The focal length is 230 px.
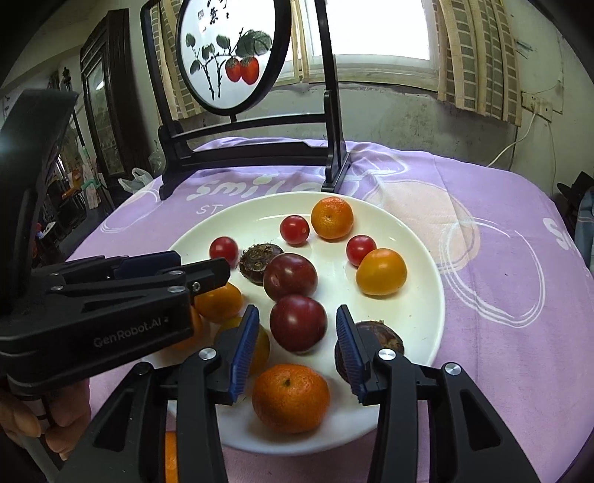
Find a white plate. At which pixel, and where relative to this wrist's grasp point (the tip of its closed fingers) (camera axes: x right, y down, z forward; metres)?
(416, 305), offset (0.090, 0.004, 0.028)

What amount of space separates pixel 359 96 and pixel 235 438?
995mm

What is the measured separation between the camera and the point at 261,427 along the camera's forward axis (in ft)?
0.350

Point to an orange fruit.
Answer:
[170, 457]

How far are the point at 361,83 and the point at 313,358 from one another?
0.934 m

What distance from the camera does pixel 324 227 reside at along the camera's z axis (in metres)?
0.226

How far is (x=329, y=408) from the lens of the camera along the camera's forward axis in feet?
0.378

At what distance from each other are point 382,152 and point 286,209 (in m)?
0.247

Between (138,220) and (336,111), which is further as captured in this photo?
(138,220)

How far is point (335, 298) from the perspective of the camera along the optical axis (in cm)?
18.6

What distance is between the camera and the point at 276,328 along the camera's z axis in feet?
0.466

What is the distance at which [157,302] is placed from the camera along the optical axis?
66 millimetres

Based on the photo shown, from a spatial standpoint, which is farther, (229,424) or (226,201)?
(226,201)

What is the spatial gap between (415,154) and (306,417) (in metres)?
0.437

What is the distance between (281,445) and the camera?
0.087m

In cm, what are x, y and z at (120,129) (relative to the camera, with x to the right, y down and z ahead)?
(-108.0, -75.1, 91.8)

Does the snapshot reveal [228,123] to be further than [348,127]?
No

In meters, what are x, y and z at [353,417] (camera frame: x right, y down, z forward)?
(0.031, 0.092, 0.101)

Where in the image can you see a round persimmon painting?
[228, 52]

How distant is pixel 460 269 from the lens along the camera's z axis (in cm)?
18.1
